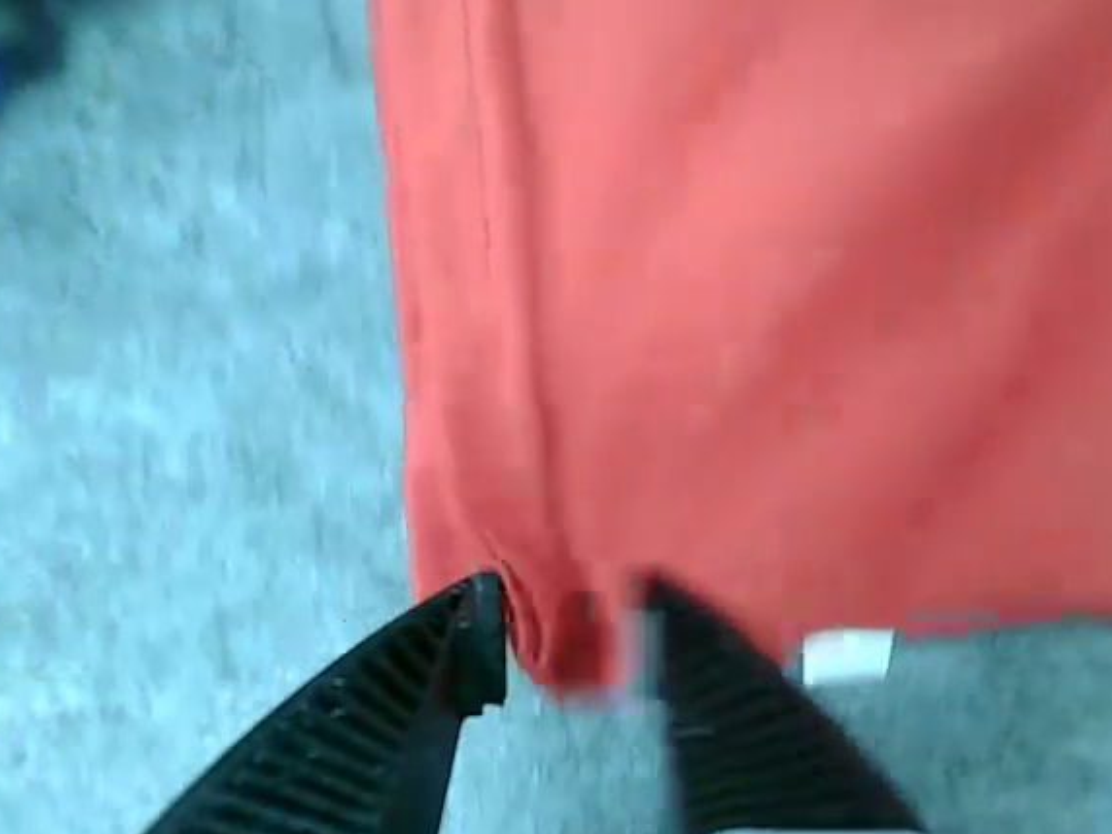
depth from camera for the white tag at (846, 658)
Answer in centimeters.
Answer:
15.7
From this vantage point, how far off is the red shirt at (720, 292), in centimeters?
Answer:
15.2
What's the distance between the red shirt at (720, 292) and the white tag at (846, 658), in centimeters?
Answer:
6.8
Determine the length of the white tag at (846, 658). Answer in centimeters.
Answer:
1.6
